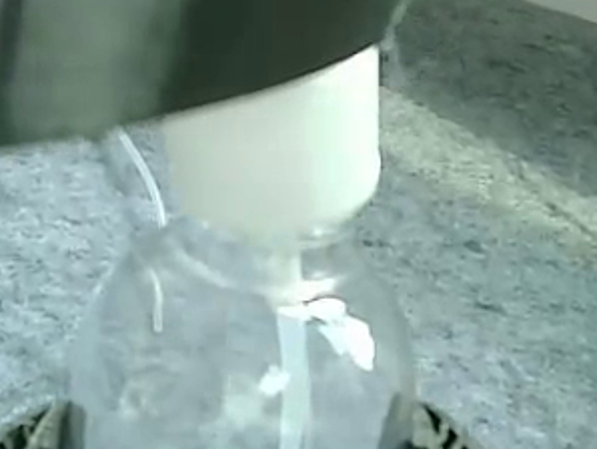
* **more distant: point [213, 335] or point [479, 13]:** point [479, 13]
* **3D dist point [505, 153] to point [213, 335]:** 10.8 in
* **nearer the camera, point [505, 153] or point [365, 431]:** point [365, 431]
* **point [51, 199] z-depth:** 11.6 in
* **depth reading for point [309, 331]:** 3.9 in
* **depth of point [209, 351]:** 3.9 in
